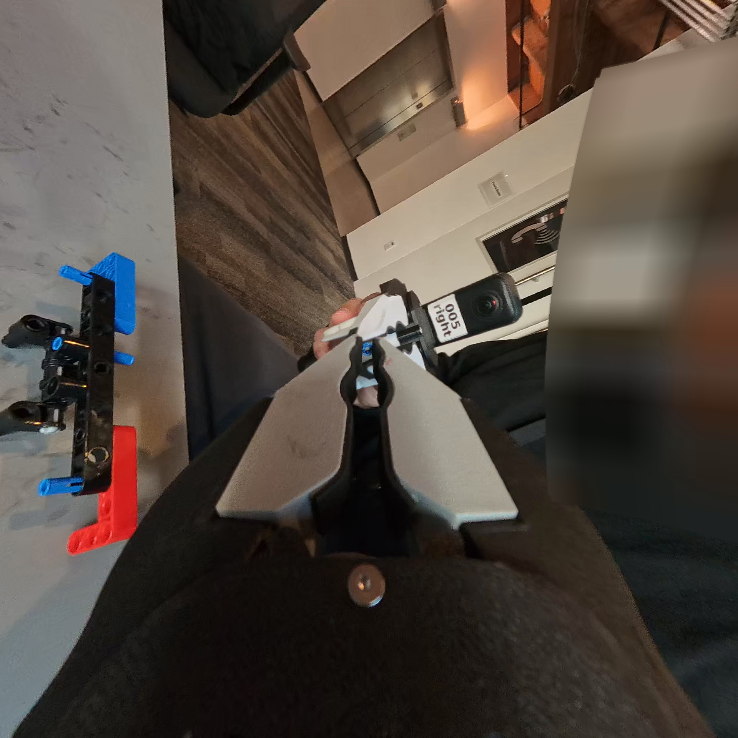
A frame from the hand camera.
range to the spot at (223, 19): 82.9 cm
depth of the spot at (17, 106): 14.8 cm
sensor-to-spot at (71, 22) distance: 19.8 cm
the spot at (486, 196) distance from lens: 262.9 cm
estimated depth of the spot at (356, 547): 28.1 cm
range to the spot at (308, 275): 212.7 cm
